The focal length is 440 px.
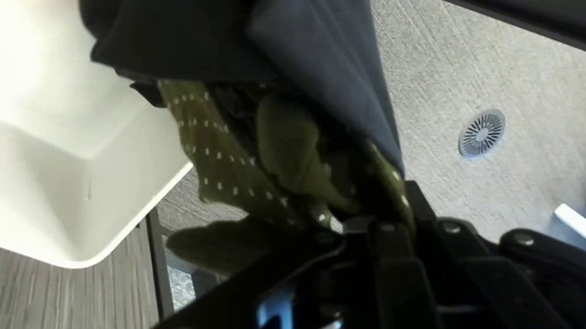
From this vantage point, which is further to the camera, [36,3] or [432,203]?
[432,203]

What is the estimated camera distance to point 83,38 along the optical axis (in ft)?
1.33

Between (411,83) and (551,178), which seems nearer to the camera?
(411,83)

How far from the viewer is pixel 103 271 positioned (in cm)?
88.4

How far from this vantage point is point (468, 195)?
82.67 inches

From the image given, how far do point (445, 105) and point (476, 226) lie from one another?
0.89m

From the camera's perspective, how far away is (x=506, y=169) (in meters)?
2.09

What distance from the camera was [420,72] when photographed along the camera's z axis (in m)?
1.56

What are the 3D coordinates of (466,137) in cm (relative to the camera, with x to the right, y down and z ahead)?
(75.0, -11.6, 185.6)

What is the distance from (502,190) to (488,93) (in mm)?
655

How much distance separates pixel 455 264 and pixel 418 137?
1710 millimetres

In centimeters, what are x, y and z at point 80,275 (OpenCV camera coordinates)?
(-37.8, 19.8, 81.0)

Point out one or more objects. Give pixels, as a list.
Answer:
- dark grey cloth (313, 21)

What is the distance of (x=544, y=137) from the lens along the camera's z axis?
2061 millimetres

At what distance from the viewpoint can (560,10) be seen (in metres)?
0.63

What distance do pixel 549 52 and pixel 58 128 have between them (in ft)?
6.17

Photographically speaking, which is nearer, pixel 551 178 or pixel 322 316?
pixel 322 316

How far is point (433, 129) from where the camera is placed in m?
1.75
